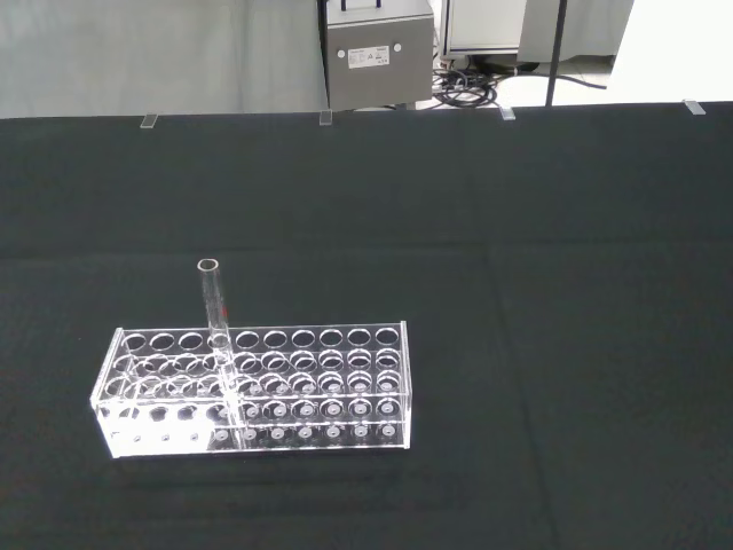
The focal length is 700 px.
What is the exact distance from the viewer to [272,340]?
0.62 meters

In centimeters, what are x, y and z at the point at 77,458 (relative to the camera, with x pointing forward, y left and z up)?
(58.9, 24.4, -15.3)

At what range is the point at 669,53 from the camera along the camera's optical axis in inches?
61.25

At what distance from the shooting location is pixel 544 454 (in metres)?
0.59

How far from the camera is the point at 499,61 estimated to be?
283.9cm

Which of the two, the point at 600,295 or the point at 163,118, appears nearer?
the point at 600,295

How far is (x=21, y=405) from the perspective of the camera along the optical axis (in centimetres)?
63.3

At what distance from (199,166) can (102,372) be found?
1.442 feet

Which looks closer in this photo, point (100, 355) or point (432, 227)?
point (100, 355)

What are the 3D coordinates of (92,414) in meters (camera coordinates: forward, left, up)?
(0.624, 0.246, -0.122)

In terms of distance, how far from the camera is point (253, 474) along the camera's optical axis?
0.57 meters

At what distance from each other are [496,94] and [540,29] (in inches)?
12.64

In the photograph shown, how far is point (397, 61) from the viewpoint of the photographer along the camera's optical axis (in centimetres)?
220.9

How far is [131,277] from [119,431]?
22.9 centimetres

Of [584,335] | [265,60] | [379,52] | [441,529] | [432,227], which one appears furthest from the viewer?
[379,52]

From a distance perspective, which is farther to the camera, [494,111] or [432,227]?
[494,111]

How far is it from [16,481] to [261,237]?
0.36 meters

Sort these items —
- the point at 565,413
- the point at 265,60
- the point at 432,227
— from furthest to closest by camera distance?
the point at 265,60 > the point at 432,227 > the point at 565,413

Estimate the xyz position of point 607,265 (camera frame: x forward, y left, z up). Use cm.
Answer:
(78.2, -26.4, 1.2)

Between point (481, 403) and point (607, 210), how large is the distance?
1.175 ft

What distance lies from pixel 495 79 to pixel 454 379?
2.33m

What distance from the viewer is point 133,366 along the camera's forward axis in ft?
1.99

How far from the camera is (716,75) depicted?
1491mm
